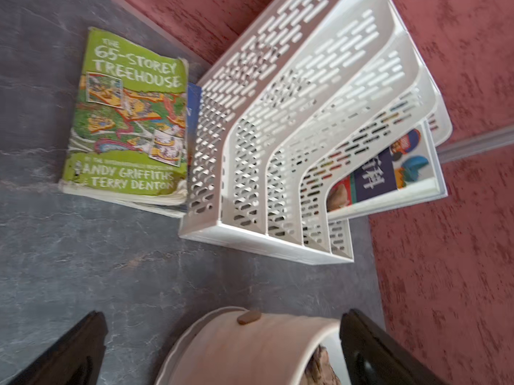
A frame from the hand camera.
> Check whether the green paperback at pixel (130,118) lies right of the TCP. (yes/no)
No.
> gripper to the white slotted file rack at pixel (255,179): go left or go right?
right
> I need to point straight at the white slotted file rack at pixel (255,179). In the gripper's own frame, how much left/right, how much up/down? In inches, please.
1.9 to the right, 2.9 down
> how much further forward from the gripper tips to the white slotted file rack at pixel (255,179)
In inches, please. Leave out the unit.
10.8
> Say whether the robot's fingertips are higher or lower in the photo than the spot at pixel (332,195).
Lower.
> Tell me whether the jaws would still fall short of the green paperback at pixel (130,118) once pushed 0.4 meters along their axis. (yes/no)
No.
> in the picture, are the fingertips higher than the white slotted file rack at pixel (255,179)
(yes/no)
No.
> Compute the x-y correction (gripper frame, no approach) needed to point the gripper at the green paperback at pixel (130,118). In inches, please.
4.4 to the left, 0.8 up
